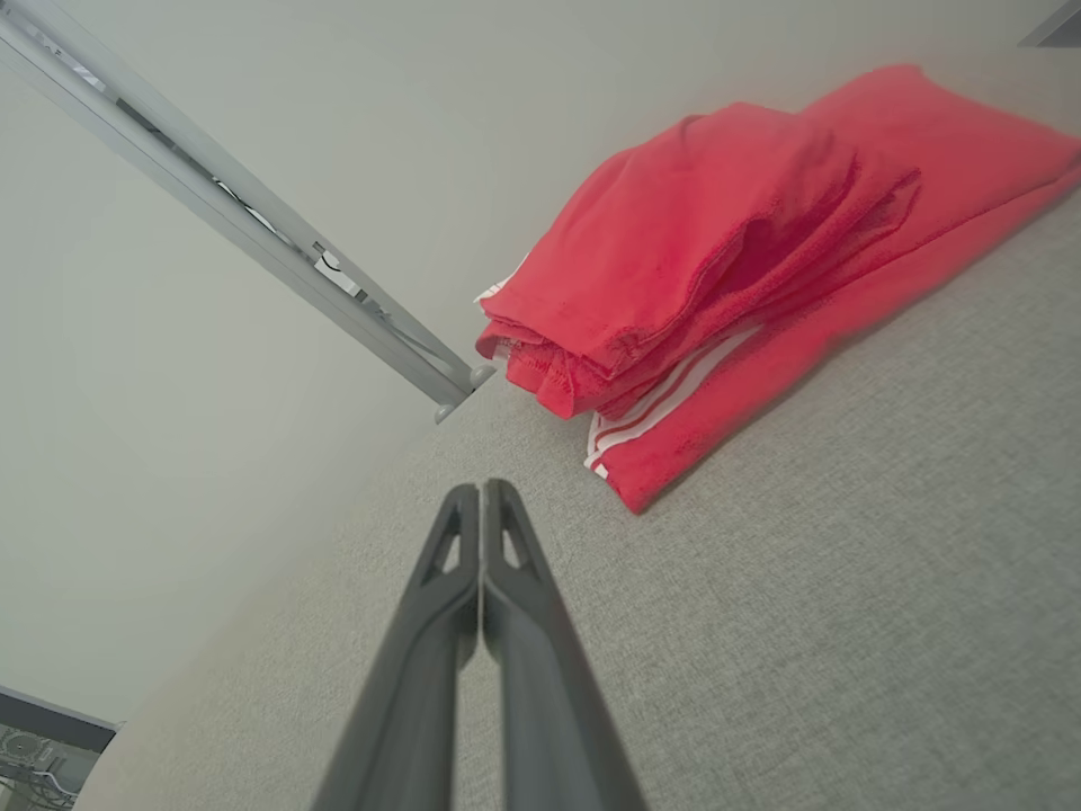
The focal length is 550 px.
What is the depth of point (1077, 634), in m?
0.125
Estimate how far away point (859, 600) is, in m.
0.162
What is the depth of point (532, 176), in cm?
65.2
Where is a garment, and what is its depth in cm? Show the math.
Pixel: (746, 249)
Endpoints: (537, 400), (951, 92)
Apparent size = sqrt((951 - 537)**2 + (400 - 92)**2) = 516 px
True size ~ 22.6 cm
Distance from the camera = focal length * true size / apparent size = 550 * 22.6 / 516 = 24.1 cm
